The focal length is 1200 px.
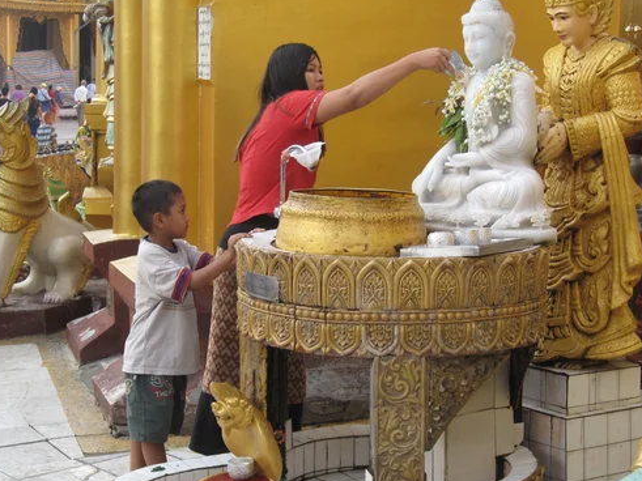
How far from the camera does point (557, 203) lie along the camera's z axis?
187 inches

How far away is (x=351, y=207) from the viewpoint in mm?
3910

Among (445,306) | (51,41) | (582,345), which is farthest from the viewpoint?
(51,41)

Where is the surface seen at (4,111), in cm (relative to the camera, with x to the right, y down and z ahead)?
(-241, -98, 920)

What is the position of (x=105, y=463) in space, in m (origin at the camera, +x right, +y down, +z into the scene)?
(-1.03, 1.07, 5.75)

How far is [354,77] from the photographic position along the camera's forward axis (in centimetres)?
668

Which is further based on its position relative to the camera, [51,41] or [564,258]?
[51,41]

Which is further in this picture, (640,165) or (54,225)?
(54,225)

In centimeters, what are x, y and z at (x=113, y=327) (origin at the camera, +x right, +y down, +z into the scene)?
(-137, 57, 790)

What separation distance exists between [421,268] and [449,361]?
347mm

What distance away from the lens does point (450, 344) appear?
3835mm

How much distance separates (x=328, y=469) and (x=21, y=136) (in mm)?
5071

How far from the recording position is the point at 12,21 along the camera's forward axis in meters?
26.8

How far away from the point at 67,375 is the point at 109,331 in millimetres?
416

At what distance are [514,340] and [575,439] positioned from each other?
0.81m

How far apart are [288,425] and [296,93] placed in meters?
1.36

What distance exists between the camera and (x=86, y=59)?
92.0 ft

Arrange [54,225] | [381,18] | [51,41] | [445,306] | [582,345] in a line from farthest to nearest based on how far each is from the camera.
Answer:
1. [51,41]
2. [54,225]
3. [381,18]
4. [582,345]
5. [445,306]

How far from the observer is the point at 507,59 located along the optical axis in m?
4.46

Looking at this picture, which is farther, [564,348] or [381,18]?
[381,18]

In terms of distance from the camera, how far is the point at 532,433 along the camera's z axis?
469 centimetres

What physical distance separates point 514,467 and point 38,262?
579cm

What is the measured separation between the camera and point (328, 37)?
661cm
